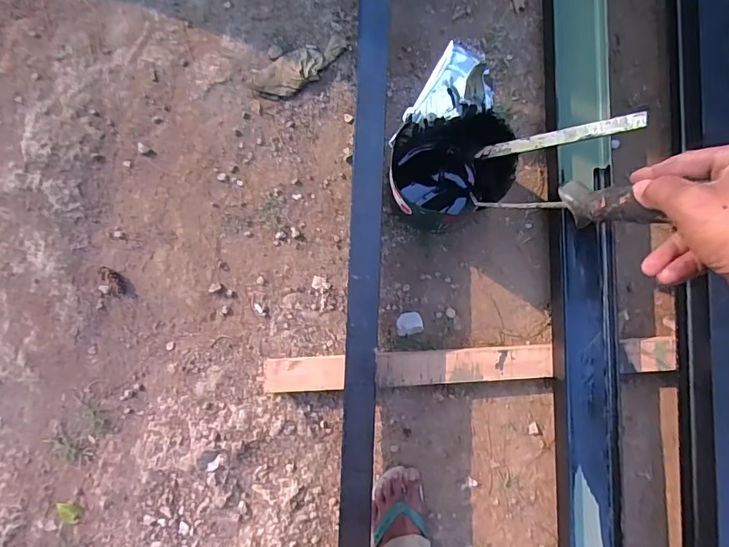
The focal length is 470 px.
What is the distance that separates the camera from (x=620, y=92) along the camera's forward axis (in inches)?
36.01

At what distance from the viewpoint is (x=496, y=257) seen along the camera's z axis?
0.918m

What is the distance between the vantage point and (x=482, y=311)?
0.913 m

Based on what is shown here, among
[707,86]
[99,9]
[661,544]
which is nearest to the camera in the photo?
[707,86]

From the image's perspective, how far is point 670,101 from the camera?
0.892 metres

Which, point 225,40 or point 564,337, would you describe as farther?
point 225,40

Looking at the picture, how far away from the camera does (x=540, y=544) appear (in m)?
0.900

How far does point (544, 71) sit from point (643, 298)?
1.573 feet

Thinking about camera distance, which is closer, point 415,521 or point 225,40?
point 415,521

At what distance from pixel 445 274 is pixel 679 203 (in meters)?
0.632

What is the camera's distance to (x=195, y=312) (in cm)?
94.6

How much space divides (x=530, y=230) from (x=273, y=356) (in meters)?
0.563

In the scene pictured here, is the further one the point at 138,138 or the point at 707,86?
the point at 138,138

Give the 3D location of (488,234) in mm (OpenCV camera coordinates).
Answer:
(241, -75, 912)

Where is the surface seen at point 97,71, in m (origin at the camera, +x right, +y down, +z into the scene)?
(-0.558, -0.422, 0.986)

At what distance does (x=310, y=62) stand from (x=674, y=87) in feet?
2.303

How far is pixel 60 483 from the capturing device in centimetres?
92.4

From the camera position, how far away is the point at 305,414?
0.916 m

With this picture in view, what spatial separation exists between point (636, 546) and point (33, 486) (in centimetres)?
117.1

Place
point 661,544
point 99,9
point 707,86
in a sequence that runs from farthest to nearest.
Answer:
point 99,9
point 661,544
point 707,86

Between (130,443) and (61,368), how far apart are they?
0.664ft

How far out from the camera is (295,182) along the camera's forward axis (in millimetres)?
943

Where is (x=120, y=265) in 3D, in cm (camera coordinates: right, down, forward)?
(-49.8, -1.6, 96.2)
